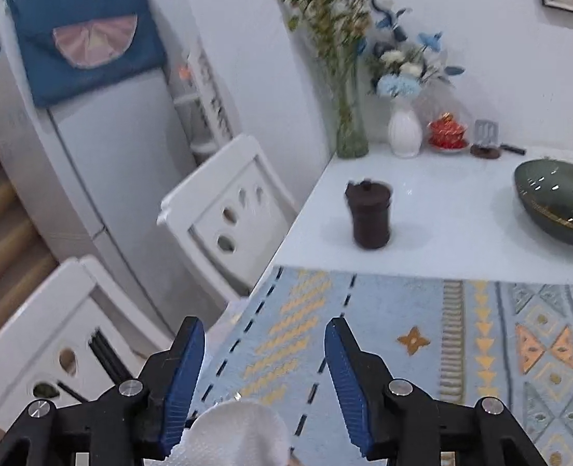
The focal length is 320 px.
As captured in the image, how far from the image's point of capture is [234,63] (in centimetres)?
75.4

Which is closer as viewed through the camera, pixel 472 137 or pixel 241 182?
pixel 241 182

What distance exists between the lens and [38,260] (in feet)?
3.757

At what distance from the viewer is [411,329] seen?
1.276ft

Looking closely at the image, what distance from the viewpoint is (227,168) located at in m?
0.653

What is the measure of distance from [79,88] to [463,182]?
1.039 m

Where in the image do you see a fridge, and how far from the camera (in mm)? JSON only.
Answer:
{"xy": [92, 127], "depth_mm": 779}

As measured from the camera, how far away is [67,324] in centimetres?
38.9

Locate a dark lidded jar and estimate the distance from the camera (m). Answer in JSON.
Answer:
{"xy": [369, 215], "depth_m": 0.505}

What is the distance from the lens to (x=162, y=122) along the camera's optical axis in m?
1.028

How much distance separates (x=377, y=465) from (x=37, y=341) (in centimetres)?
46.9

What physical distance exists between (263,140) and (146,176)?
0.422 meters

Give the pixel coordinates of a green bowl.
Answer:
[569,210]

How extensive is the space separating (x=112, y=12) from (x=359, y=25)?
75.5cm

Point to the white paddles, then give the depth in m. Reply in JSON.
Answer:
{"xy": [232, 465], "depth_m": 0.142}

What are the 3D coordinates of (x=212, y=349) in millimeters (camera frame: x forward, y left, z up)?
(426, 104, -166)

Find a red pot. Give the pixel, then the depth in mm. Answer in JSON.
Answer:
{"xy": [447, 135], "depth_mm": 759}

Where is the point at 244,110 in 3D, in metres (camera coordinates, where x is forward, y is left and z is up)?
(0.836, 0.111, 0.338)

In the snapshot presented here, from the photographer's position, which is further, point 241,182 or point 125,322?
point 241,182

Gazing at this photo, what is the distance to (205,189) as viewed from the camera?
0.584 meters

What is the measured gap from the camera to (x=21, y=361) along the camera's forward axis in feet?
1.021

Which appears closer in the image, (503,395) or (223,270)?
(503,395)
